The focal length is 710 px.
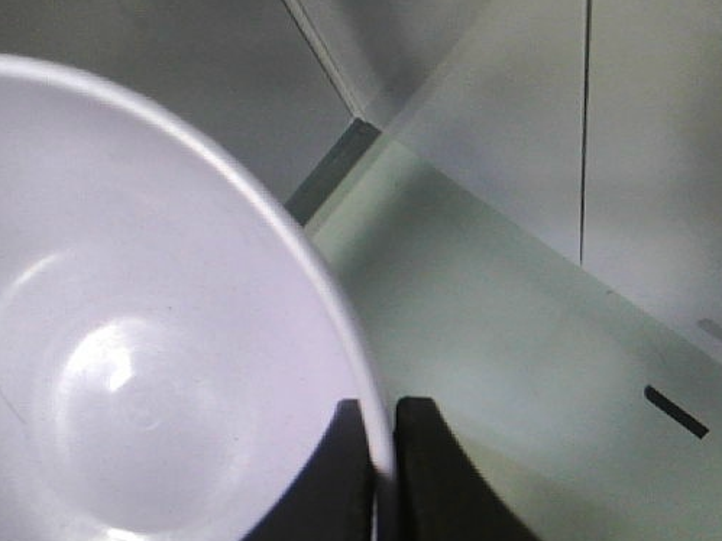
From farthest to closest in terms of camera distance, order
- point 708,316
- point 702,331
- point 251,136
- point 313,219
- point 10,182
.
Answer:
1. point 313,219
2. point 251,136
3. point 702,331
4. point 708,316
5. point 10,182

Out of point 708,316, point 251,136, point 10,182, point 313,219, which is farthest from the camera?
point 313,219

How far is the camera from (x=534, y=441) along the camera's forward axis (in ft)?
3.529

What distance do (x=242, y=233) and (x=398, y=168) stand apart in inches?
45.19

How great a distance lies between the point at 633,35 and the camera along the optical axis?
46.0 cm

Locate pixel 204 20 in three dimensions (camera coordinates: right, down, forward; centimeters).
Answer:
(-17.8, -28.6, 82.8)

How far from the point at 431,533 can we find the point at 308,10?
0.886 metres

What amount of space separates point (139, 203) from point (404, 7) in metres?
0.619

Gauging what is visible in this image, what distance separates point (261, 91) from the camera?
0.981 meters

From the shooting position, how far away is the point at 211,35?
849mm

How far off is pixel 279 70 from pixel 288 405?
897 mm

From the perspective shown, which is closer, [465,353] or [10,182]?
[10,182]

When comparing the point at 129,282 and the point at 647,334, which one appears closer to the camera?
the point at 129,282

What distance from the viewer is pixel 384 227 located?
1.239 meters

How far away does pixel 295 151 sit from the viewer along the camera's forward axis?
1.131m

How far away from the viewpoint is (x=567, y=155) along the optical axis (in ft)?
2.364

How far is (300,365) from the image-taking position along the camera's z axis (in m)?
0.138

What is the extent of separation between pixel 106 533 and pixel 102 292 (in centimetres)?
5.3

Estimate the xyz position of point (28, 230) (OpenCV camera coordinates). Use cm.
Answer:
(-6.9, -0.8, 15.2)

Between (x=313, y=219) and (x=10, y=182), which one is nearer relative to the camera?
(x=10, y=182)

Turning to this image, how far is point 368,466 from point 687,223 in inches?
25.20

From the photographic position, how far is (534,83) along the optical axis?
0.630 meters

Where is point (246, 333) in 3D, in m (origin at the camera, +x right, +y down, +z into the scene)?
(-0.023, 0.013, 0.147)
